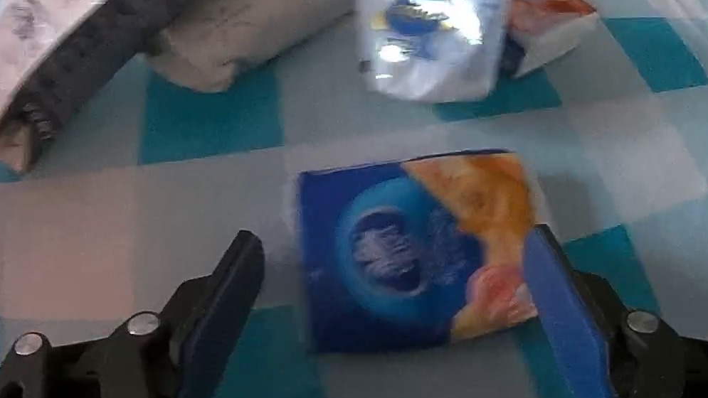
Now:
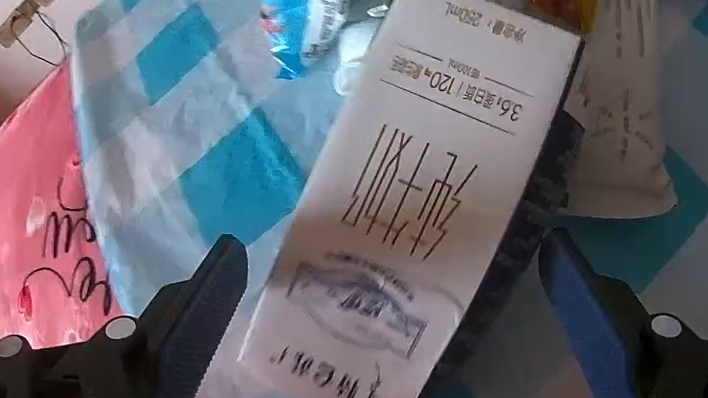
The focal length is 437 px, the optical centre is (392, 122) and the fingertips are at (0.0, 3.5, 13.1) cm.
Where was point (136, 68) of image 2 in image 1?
out of view
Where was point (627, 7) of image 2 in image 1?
out of view
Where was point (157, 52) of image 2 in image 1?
out of view
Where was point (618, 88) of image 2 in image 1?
[245, 1]
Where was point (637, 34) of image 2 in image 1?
out of view
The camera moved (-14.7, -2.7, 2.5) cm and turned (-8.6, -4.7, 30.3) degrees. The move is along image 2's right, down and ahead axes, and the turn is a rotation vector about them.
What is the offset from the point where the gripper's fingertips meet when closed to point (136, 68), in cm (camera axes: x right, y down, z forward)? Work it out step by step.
Same point in image 1: out of view, so can't triangulate
Estimated depth: about 24.6 cm
Right of the camera: about -16.5 cm
Down from the camera: about -3.5 cm
Offset = (right, down, depth) - fingertips = (-16.5, -3.5, 24.6) - (0.0, 3.5, 13.1) = (-16.5, -7.0, 11.5) cm
Would closing now pinch that exact spot? no
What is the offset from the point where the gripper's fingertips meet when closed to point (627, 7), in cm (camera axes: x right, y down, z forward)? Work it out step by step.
Same point in image 1: out of view, so can't triangulate
Estimated depth: about 14.9 cm
Right of the camera: about 9.2 cm
Down from the camera: about -4.5 cm
Offset = (right, down, depth) - fingertips = (9.2, -4.5, 14.9) - (0.0, 3.5, 13.1) = (9.2, -8.0, 1.8) cm
Would closing now pinch that exact spot? no
